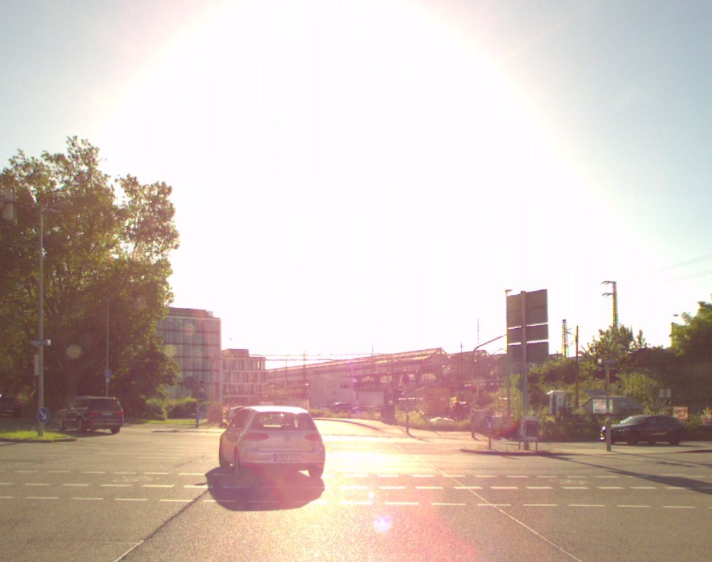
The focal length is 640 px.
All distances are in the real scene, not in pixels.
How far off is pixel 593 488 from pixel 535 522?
4141 mm

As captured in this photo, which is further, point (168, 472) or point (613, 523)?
point (168, 472)

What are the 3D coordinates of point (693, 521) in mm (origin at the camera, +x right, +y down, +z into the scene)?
(4307, 3019, 7735)

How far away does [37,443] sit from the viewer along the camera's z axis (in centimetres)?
2214

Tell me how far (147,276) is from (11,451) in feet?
108

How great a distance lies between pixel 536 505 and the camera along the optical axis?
9028mm

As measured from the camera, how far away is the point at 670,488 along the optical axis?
37.6ft

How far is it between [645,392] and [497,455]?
31.9 m

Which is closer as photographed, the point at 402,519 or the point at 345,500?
the point at 402,519

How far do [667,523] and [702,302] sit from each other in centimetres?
4940

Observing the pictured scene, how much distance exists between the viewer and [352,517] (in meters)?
7.94

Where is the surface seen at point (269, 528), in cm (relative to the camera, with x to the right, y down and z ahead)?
(-103, 286, 708)

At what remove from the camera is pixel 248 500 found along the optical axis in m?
9.34

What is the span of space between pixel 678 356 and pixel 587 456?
32.5 m

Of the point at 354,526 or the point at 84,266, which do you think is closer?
the point at 354,526

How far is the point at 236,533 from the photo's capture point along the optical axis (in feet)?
22.6

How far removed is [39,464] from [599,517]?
500 inches

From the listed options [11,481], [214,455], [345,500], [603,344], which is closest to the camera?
[345,500]

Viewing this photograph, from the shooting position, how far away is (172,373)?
53372mm

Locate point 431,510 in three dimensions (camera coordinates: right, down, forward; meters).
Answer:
(1.05, 3.14, 8.45)

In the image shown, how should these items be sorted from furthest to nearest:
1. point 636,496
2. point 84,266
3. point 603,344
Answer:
point 603,344, point 84,266, point 636,496

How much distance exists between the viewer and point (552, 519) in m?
7.88

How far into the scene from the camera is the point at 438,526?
7.18 meters
